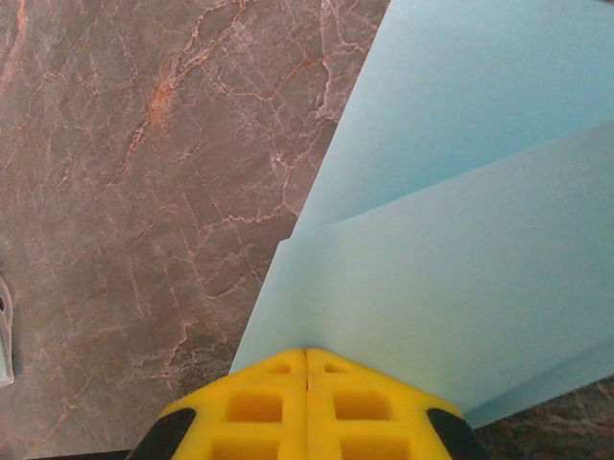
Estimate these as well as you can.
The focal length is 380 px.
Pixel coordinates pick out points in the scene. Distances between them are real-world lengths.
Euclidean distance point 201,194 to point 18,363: 18.0 centimeters.
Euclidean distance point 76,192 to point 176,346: 8.1 centimeters.
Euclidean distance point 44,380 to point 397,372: 19.3 centimeters.
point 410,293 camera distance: 7.6 centimeters.
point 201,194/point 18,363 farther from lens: Point 18,363.
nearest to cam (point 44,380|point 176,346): Point 176,346.
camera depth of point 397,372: 7.8 centimeters.
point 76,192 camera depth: 15.4 centimeters.
